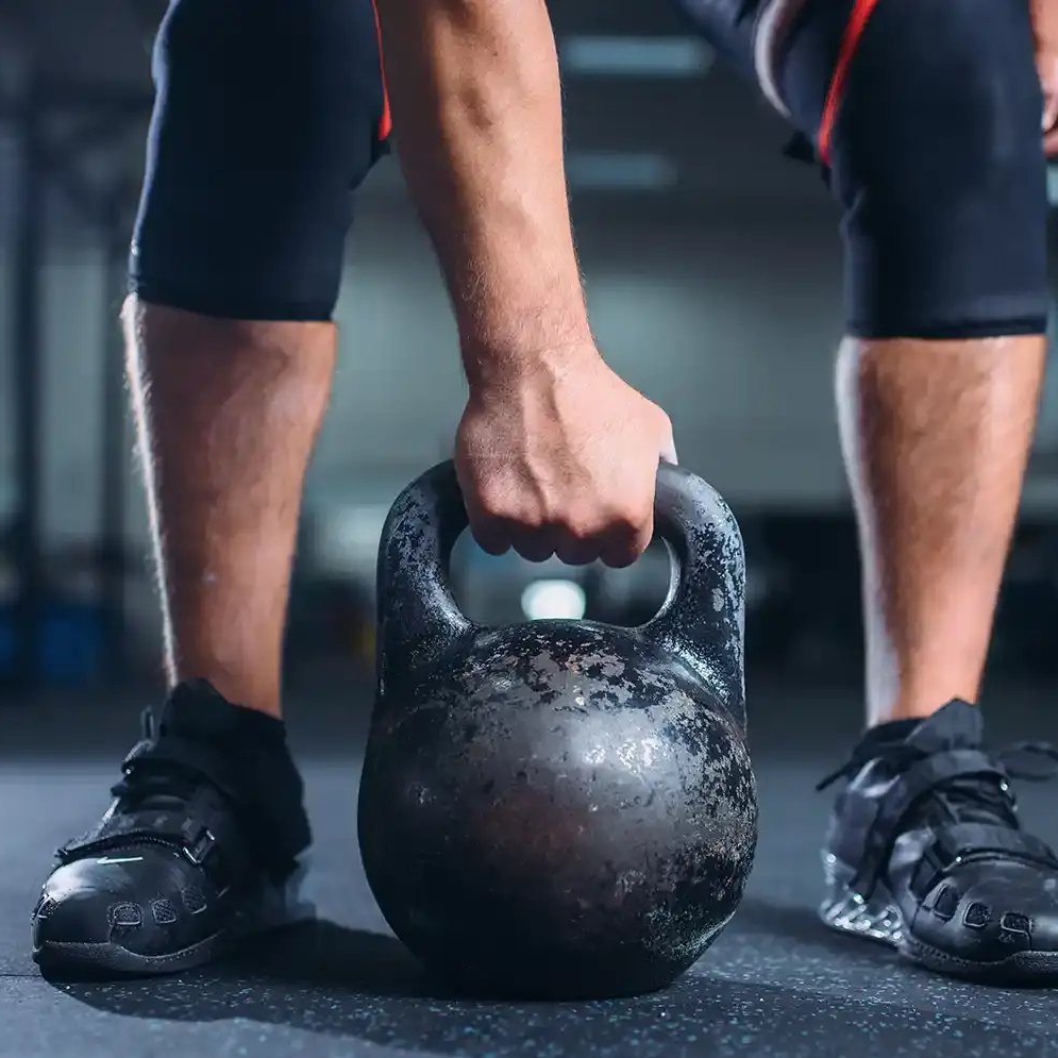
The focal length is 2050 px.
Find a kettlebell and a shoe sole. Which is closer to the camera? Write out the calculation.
Kettlebell: at (559, 765), depth: about 94.8 cm
Shoe sole: at (183, 957), depth: about 104.9 cm
Depths: 94.8 < 104.9
Answer: kettlebell
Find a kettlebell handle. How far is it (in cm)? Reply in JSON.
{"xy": [676, 624], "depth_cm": 102.9}
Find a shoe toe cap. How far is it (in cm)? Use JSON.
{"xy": [1006, 911], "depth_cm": 105.0}
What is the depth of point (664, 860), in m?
0.957
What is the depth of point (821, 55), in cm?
123.3
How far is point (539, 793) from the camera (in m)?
0.946
